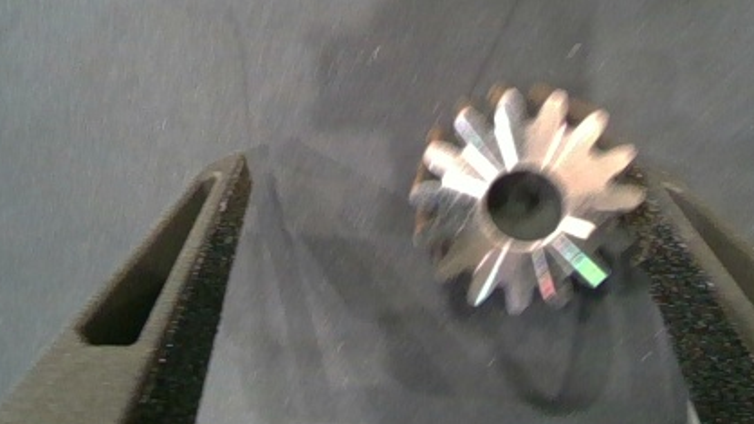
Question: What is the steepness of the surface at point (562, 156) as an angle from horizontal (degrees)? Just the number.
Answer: 11

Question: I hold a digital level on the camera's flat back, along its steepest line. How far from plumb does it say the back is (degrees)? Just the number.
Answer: 74

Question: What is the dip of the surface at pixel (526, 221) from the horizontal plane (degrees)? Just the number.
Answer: 29

